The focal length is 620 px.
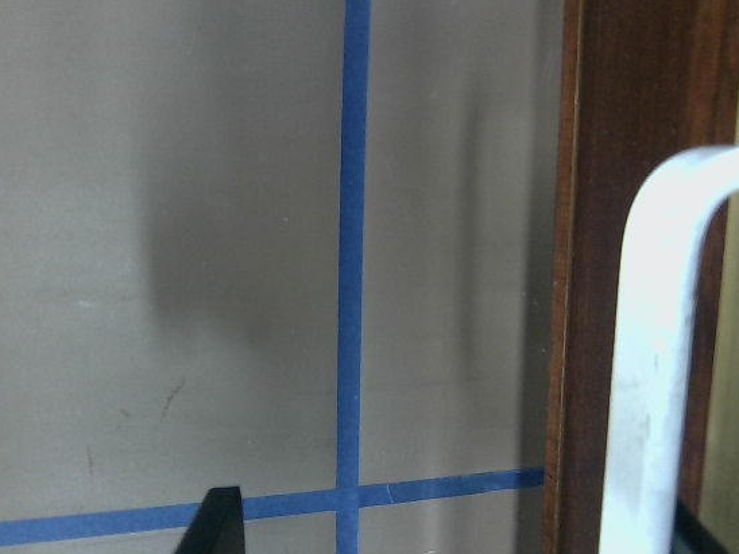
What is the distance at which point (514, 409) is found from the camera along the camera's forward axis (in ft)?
0.933

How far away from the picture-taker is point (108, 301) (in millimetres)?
236

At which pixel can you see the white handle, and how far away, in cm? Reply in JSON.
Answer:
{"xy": [656, 353], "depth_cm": 13.5}

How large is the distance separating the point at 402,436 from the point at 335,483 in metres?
0.035

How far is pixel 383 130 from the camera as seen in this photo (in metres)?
0.249

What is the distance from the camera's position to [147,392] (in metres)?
0.245

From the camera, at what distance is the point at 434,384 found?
0.273m

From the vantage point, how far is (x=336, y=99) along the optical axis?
243 millimetres

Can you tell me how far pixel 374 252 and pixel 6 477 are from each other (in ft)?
0.540

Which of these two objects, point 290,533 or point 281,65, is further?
point 290,533

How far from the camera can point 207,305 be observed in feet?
0.803

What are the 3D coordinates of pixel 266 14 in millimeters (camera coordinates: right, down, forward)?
(-38, -98, 232)

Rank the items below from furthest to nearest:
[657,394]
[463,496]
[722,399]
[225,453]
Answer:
[463,496] > [225,453] > [722,399] > [657,394]

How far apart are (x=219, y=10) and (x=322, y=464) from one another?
18.5cm

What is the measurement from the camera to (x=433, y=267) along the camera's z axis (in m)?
0.264

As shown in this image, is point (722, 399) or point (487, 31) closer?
point (722, 399)

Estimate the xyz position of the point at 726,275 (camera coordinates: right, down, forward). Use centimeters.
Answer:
(9.9, 0.0, 17.1)

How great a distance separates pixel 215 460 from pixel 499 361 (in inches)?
5.06
